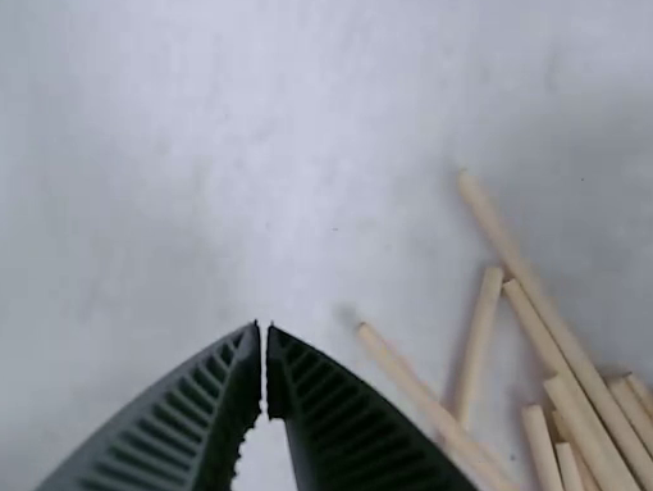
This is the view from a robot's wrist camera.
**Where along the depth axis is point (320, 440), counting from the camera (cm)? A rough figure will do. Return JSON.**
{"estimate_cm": 10}

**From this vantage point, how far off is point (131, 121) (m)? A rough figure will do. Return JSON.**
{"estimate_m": 0.16}

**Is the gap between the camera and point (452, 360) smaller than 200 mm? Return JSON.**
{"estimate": true}

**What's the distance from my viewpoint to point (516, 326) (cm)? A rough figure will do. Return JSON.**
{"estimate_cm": 16}

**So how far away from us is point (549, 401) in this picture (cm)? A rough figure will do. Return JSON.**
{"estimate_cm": 15}

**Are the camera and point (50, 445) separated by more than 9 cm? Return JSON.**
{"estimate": true}

